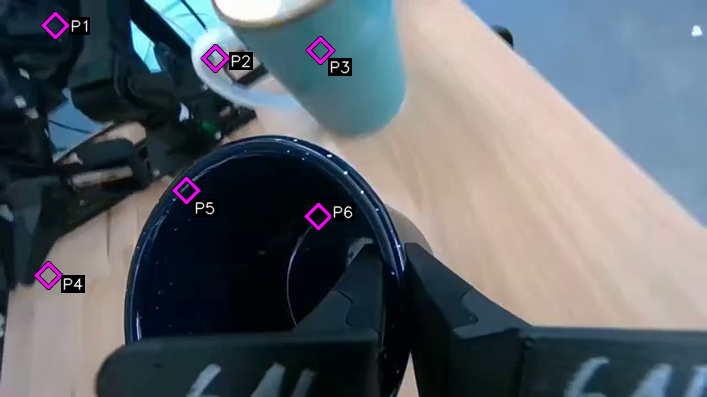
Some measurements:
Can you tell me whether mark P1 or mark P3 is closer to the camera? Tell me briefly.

Of mark P1 and mark P3, nearest the camera position is mark P3.

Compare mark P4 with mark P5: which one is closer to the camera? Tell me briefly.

Of mark P5 and mark P4, the one nearer the lens is mark P5.

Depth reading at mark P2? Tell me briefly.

The distance from the camera to mark P2 is 22.7 centimetres.

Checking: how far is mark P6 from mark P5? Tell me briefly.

Measured point to point, mark P6 and mark P5 are 5.5 centimetres apart.

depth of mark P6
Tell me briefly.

The camera sees mark P6 at a depth of 15.3 centimetres.

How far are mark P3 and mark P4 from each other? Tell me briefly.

The 3D distance between mark P3 and mark P4 comes to 60.1 centimetres.

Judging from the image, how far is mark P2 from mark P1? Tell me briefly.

As the crow flies, mark P2 to mark P1 is 24.0 centimetres.

